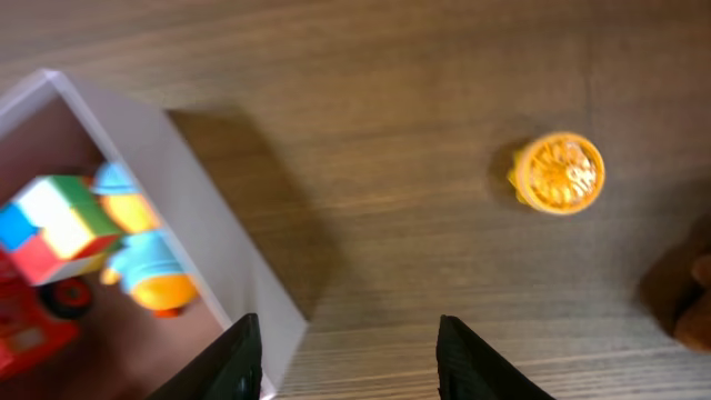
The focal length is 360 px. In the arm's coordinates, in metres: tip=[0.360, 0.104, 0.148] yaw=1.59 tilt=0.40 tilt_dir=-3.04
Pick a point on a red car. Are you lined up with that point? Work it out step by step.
Red car: at (40, 309)
Where the gripper would land: (361, 241)
Offset right in the image ≈ -0.209 m
Offset up in the image ≈ -0.042 m
Image right, in the arm's axes = (cos(yaw), sin(yaw)) = (cos(1.59), sin(1.59)) = (-0.019, 1.000)
Image up, in the arm's axes = (-sin(yaw), cos(yaw)) = (-1.000, -0.019)
Move = offset right × image right + offset up × image up = -0.209 × (-0.019, 1.000) + (-0.042) × (-1.000, -0.019) = (0.046, -0.208) m
Goal = tip + move = (0.360, 0.104) + (0.046, -0.208) = (0.406, -0.104) m
Distance to move = √(0.046² + (-0.208)²) = 0.213 m
Lined up (within 0.02 m)? 0.213 ≥ 0.02, so no
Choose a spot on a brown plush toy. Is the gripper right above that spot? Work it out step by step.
Brown plush toy: at (692, 331)
Where the gripper would land: (361, 241)
Offset right in the image ≈ 0.213 m
Offset up in the image ≈ -0.053 m
Image right, in the arm's axes = (cos(yaw), sin(yaw)) = (cos(1.59), sin(1.59)) = (-0.019, 1.000)
Image up, in the arm's axes = (-sin(yaw), cos(yaw)) = (-1.000, -0.019)
Move = offset right × image right + offset up × image up = 0.213 × (-0.019, 1.000) + (-0.053) × (-1.000, -0.019) = (0.049, 0.214) m
Goal = tip + move = (0.360, 0.104) + (0.049, 0.214) = (0.409, 0.318) m
Distance to move = √(0.049² + 0.214²) = 0.220 m
Lined up (within 0.02 m)? 0.220 ≥ 0.02, so no
